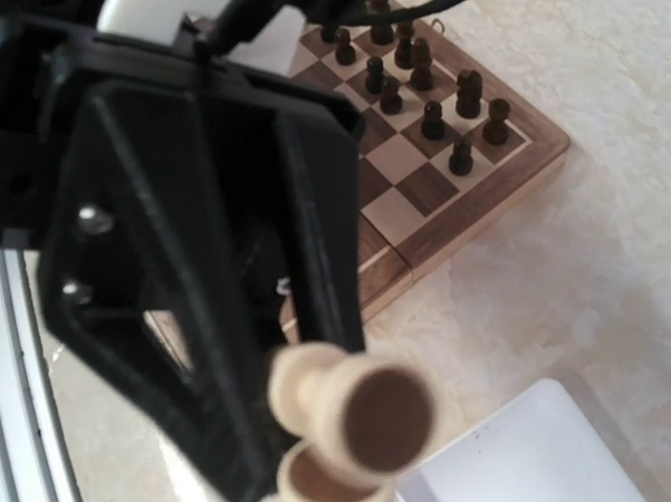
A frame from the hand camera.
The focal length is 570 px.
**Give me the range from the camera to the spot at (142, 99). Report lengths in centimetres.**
approx. 10 centimetres

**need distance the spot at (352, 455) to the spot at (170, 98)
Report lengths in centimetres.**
approx. 7 centimetres

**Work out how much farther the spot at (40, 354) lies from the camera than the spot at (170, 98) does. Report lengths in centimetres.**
approx. 27 centimetres

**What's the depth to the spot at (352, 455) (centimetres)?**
approx. 6 centimetres

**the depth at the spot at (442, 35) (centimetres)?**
approx. 45 centimetres

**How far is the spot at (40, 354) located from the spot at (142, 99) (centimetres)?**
approx. 34 centimetres

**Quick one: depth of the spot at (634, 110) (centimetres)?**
approx. 39 centimetres

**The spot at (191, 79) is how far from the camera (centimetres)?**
approx. 12 centimetres

